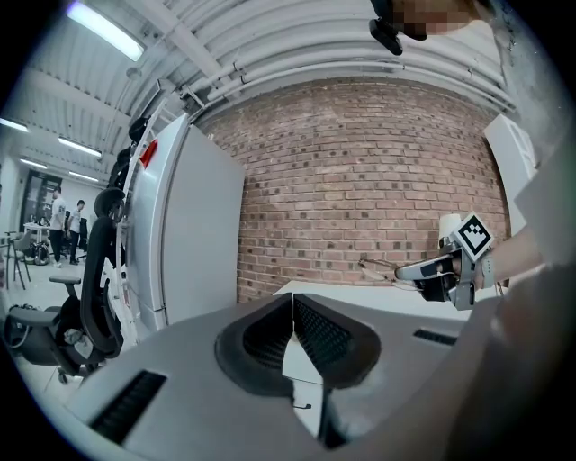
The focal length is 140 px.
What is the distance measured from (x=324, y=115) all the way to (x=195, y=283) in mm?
1360

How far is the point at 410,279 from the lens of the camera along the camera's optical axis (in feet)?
0.621

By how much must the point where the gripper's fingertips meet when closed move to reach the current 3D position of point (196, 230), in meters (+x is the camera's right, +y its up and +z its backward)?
(-0.436, 0.046, -0.452)

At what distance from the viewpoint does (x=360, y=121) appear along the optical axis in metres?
0.755

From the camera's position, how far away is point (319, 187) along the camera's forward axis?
2.640ft

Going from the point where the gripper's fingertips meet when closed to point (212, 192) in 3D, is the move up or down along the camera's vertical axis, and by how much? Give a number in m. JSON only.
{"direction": "up", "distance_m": 0.244}

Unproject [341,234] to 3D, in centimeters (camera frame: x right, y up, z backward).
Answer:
(29.9, -3.4, -73.6)

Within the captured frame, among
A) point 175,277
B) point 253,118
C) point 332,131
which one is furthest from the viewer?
point 253,118

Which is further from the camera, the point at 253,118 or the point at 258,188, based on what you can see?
the point at 253,118

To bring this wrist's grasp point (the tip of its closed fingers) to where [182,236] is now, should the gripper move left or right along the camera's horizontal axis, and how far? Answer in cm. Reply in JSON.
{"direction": "left", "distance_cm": 45.9}

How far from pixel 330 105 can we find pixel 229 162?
0.904 metres

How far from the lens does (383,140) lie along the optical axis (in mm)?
697

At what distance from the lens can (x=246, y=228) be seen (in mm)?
930

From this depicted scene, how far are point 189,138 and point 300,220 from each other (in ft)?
2.384

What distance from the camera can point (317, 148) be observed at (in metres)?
0.835

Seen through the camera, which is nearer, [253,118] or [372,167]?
[372,167]

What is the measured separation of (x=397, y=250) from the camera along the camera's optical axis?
2.061 feet

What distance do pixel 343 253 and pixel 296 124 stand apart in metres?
0.996

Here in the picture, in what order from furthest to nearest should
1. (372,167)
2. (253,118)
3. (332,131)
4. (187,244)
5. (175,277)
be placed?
(253,118)
(332,131)
(372,167)
(187,244)
(175,277)

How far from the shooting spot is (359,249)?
696 millimetres

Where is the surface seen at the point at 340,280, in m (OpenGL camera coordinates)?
(0.292, -0.293, -0.708)

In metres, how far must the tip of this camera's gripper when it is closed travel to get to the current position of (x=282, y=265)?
0.735

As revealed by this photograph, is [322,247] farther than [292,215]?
No

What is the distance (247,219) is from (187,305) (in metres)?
0.637

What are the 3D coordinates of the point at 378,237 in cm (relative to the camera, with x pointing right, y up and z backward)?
(49.7, -4.9, -67.1)

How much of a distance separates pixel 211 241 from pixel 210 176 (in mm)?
341

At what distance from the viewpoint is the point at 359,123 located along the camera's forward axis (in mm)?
756
